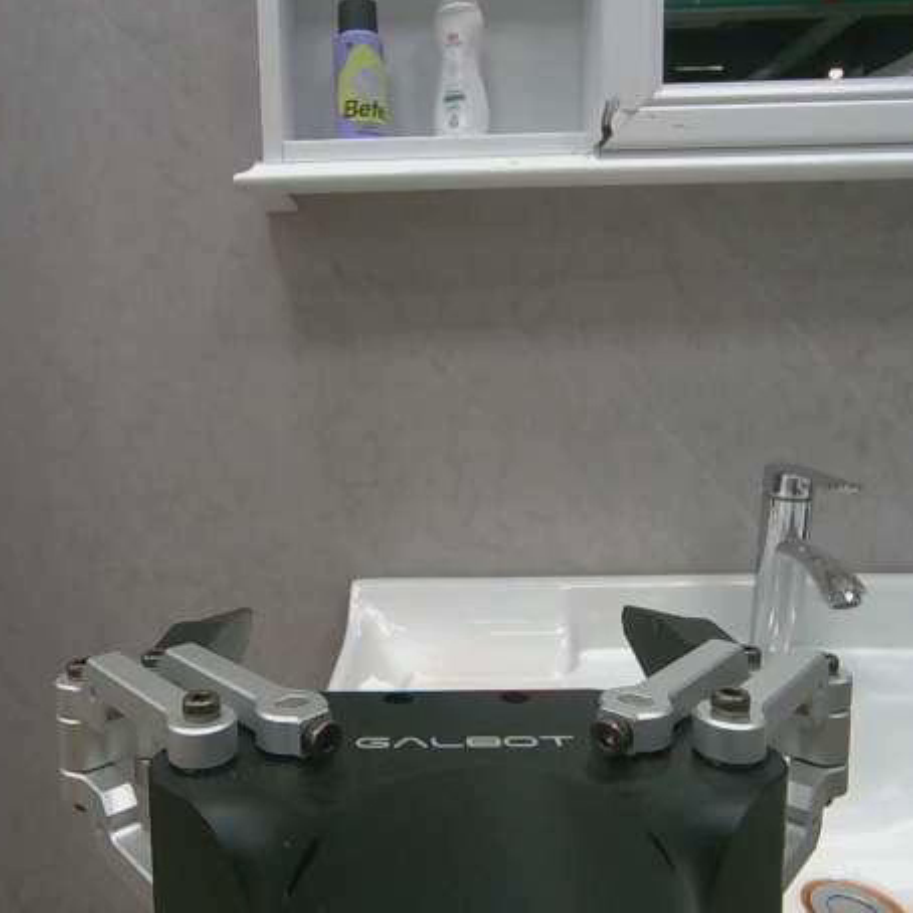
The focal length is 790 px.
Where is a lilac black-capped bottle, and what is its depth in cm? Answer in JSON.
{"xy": [360, 53], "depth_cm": 65.6}
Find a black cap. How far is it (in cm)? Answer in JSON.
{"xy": [356, 13], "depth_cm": 66.3}
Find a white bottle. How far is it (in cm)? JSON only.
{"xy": [459, 23], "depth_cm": 66.5}
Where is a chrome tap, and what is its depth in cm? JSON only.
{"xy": [789, 562], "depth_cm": 68.4}
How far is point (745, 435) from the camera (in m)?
0.76
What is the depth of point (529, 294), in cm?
75.0
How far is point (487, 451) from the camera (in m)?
0.77
